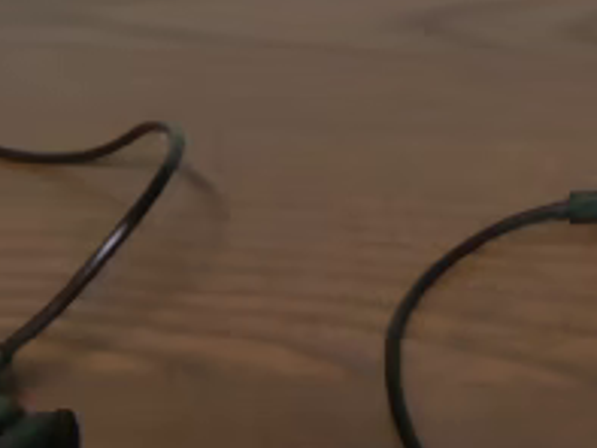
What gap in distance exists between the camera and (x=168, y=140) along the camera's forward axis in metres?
0.437

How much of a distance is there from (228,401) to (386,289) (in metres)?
0.069

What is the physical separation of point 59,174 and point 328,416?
0.176 meters

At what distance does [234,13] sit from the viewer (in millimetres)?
541

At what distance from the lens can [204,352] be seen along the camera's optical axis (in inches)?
13.57

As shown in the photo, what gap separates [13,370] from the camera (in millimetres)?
349

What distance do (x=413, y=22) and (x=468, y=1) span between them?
0.131 feet

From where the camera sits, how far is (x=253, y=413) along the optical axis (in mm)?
322

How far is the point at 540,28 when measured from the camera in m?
0.507

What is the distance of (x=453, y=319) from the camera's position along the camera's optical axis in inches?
13.54

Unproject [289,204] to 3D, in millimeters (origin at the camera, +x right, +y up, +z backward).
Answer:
(-2, 8, -405)

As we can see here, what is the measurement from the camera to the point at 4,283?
38.3cm

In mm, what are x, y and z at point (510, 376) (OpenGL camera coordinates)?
(69, -50, -321)

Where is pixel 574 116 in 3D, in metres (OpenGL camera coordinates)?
(0.126, 0.049, -0.438)

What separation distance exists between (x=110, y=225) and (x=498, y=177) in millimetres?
153

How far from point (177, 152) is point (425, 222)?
0.349 feet

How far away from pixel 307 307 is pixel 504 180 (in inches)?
4.10

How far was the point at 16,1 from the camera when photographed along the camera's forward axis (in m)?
0.570
